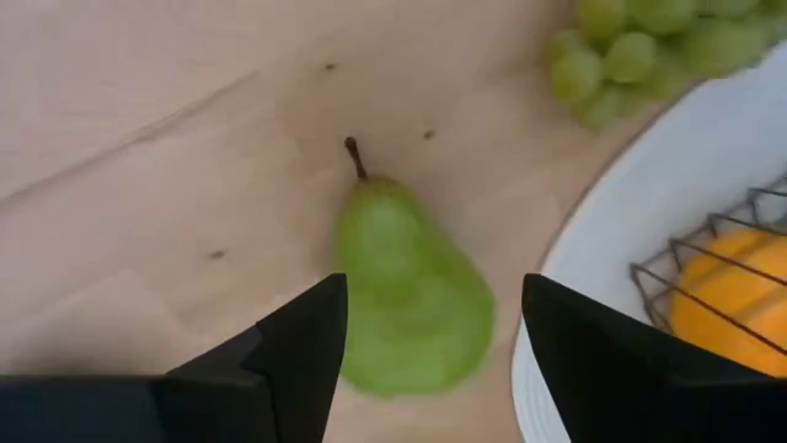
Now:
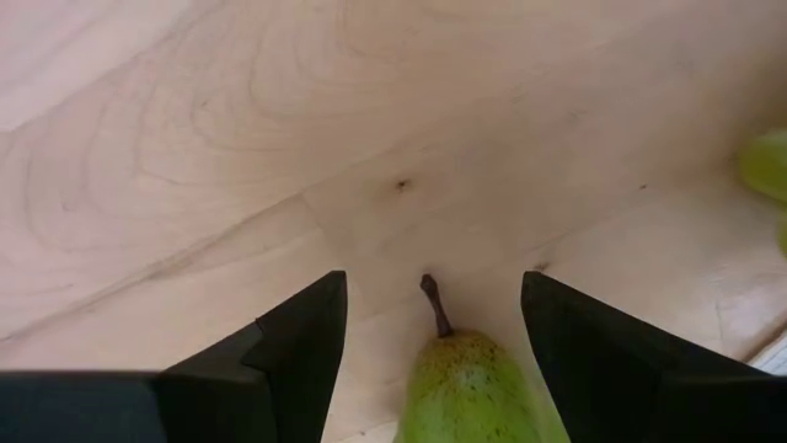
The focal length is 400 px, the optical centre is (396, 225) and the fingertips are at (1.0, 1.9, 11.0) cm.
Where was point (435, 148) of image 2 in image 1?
[350, 41]
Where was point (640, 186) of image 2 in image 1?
[483, 74]
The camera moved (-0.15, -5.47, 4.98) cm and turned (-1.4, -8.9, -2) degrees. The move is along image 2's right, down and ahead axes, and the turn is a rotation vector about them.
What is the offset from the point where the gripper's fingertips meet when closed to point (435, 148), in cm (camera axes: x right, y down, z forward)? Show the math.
Match in image 1: (350, 41)
Lens distortion: small
With the camera's turn undone = (350, 41) rotated by (1.4, 8.9, 2) degrees = (419, 29)
Shift in y = 29 - 148 = -119 px
Pixels from centre = 29 - 225 = -196 px
Depth = (focal length * move down - pixels from centre * move ahead) / shift = (400 * (-5.47) - (-196) * 4.98) / (-119) = (-2188 - (-976.08)) / (-119) = -1211.92 / (-119) = 10.2 cm
Right of the camera = (x - centre x) * depth / focal length = (435 - 396) * 10.2 / 400 = 1.0 cm
Down from the camera = (y - centre y) * depth / focal length = (148 - 225) * 10.2 / 400 = -2.0 cm
From the fingertips = (right, down, depth) - fingertips = (1.0, -2.0, 10.2) - (1.0, 1.9, 11.0) = (0.0, -3.9, -0.8) cm
Is that point where the fingertips would close? no
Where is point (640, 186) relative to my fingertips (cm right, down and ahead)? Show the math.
Match in image 1: (483, 74)
Lens distortion: small
With the camera's turn undone = (483, 74) rotated by (1.4, 8.9, 2) degrees = (558, 59)
Shift in y = 59 - 186 = -127 px
Pixels from centre = 59 - 225 = -166 px
Depth = (focal length * move down - pixels from centre * move ahead) / shift = (400 * (-5.47) - (-166) * 4.98) / (-127) = (-2188 - (-826.68)) / (-127) = -1361.32 / (-127) = 10.7 cm
Right of the camera = (x - centre x) * depth / focal length = (640 - 396) * 10.7 / 400 = 6.5 cm
Down from the camera = (y - centre y) * depth / focal length = (186 - 225) * 10.7 / 400 = -1.0 cm
From the fingertips = (right, down, depth) - fingertips = (6.5, -1.0, 10.7) - (1.0, 1.9, 11.0) = (5.5, -2.9, -0.3) cm
Is that point where the fingertips would close? no
